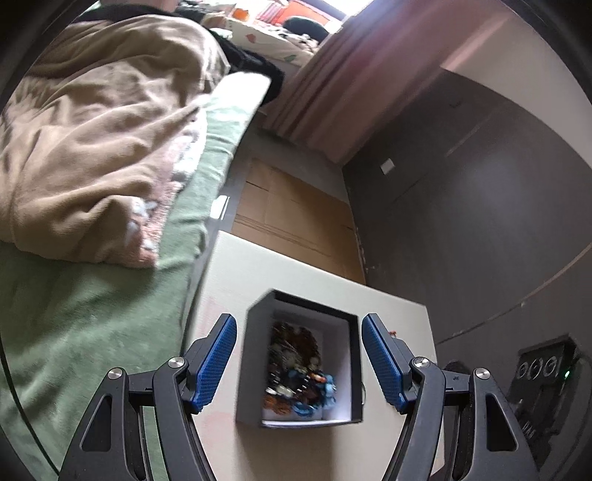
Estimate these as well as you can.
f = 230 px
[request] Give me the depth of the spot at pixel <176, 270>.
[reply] 21.6 cm
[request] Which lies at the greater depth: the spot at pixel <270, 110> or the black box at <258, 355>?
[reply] the spot at pixel <270, 110>
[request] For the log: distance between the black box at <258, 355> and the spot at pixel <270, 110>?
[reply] 146.7 cm
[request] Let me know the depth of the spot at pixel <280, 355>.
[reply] 20.2 cm
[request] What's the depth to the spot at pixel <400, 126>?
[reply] 117.9 cm
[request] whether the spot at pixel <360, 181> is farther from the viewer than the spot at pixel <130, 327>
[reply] yep
